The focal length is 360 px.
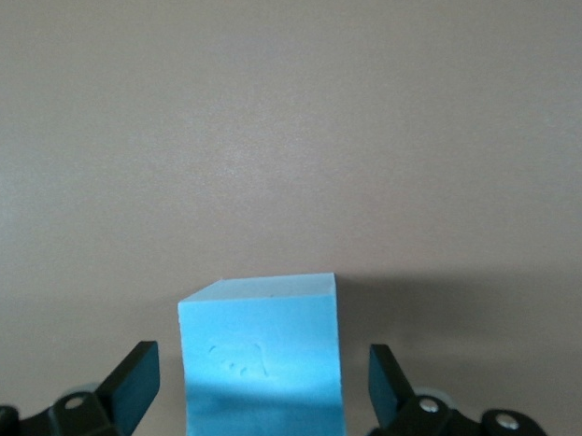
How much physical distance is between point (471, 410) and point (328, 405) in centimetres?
9.6

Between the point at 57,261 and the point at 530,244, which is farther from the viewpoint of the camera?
the point at 57,261

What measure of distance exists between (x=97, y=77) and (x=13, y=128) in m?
0.060

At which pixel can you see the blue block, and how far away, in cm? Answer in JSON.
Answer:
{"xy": [262, 363], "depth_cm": 13.6}

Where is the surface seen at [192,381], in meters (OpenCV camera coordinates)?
(-0.038, 0.064, 0.139)

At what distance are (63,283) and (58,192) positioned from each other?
5.2cm

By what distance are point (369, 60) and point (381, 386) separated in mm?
157

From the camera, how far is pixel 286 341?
0.446 feet

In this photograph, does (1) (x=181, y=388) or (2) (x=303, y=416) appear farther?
(1) (x=181, y=388)

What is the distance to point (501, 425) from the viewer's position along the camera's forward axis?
94 millimetres

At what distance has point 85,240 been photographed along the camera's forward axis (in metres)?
0.205

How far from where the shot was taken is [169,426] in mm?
198

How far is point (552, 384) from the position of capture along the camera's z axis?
0.587 ft

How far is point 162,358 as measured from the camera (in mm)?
200

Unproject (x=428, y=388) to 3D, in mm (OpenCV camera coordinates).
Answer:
(68, 85, 179)

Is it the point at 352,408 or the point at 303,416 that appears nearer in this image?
the point at 303,416

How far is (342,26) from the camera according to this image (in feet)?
0.632

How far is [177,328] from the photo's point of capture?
0.652ft
